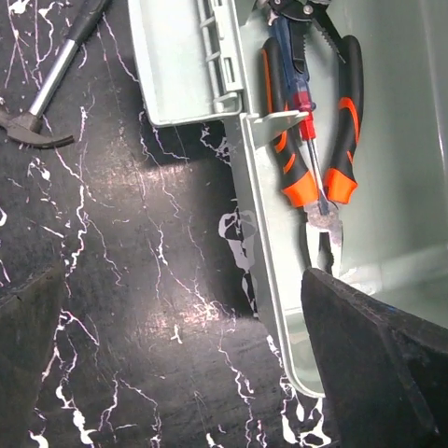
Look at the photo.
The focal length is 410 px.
Euclidean distance to the small hammer from fingertips: 209mm.
